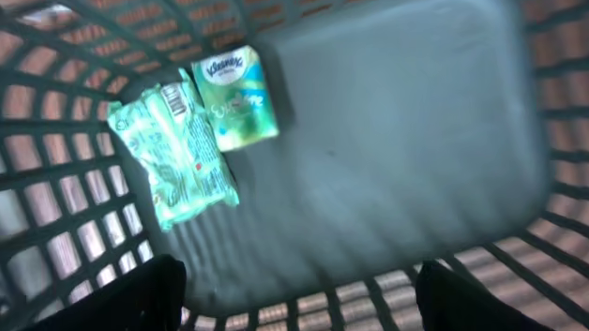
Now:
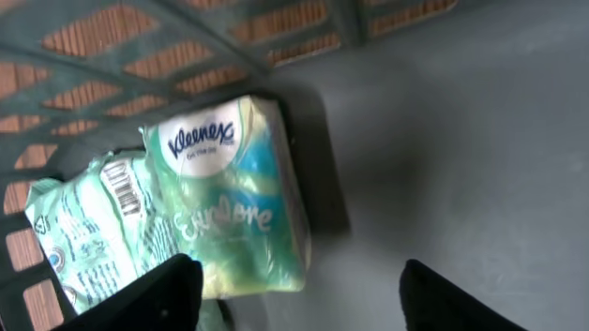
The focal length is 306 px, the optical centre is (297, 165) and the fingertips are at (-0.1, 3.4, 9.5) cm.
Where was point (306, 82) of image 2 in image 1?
[269, 42]
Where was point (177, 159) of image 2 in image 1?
[212, 77]
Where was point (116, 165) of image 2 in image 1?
[170, 87]
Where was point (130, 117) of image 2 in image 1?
[177, 61]
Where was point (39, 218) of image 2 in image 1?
[120, 121]
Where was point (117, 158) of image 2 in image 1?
[169, 84]
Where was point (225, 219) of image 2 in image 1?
[239, 104]
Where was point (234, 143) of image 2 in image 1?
[243, 66]
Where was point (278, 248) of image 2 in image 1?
[266, 114]
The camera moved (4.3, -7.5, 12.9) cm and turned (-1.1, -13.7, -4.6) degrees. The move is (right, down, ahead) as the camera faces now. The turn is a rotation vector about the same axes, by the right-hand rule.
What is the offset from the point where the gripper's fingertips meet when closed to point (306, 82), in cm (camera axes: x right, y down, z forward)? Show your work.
Same point in image 1: (269, 42)
Lens distortion: small
With the camera's turn undone = (269, 42) rotated by (1.1, 13.7, 4.6) degrees = (353, 35)
Disparity in x = 353 - 306 = 47 px
Pixels from centre = 353 - 297 = 56 px
Depth = (focal length · move right - pixels from centre · move ahead) / disparity = (306 · 4.3 - 56 · 12.9) / 47 = (1315.8 - 722.4) / 47 = 593.4 / 47 = 12.6 cm
Right of the camera = (x - centre x) · depth / focal length = (306 - 297) · 12.6 / 306 = 0.4 cm
Down from the camera = (y - centre y) · depth / focal length = (82 - 165) · 12.6 / 306 = -3.4 cm
From the fingertips = (right, down, depth) - fingertips = (0.4, -3.4, 12.6) - (-0.1, 3.4, 9.5) = (0.5, -6.8, 3.1) cm
Would closing now pinch that exact spot? no
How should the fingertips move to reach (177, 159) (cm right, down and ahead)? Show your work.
Same point in image 1: (212, 77)
Lens distortion: small
With the camera's turn undone = (212, 77) rotated by (1.1, 13.7, 4.6) degrees = (294, 70)
Disparity in x = 294 - 177 = 117 px
Pixels from centre = 294 - 297 = -3 px
Depth = (focal length · move right - pixels from centre · move ahead) / disparity = (306 · 4.3 - (-3) · 12.9) / 117 = (1315.8 - (-38.7)) / 117 = 1354.5 / 117 = 11.6 cm
Right of the camera = (x - centre x) · depth / focal length = (177 - 297) · 11.6 / 306 = -4.5 cm
Down from the camera = (y - centre y) · depth / focal length = (159 - 165) · 11.6 / 306 = -0.2 cm
From the fingertips = (right, down, depth) - fingertips = (-4.5, -0.2, 11.6) - (-0.1, 3.4, 9.5) = (-4.4, -3.6, 2.1) cm
Would closing now pinch that exact spot? no
